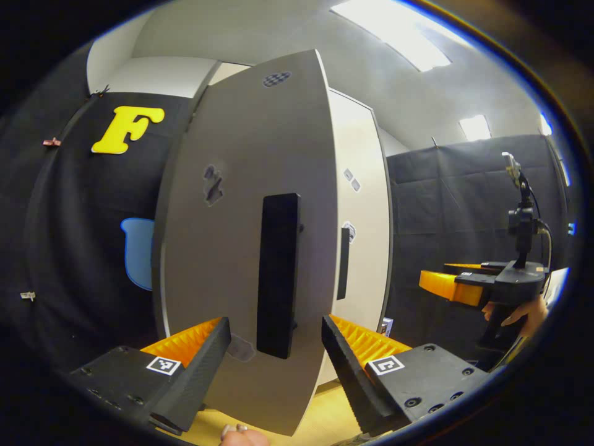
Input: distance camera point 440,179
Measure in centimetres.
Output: 100.9
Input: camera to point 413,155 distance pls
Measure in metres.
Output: 1.172
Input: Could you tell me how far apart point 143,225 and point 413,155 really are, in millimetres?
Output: 1615
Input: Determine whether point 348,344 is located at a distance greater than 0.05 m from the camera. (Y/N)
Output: Y
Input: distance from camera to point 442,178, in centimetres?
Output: 100.2
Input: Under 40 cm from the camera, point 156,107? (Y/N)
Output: N
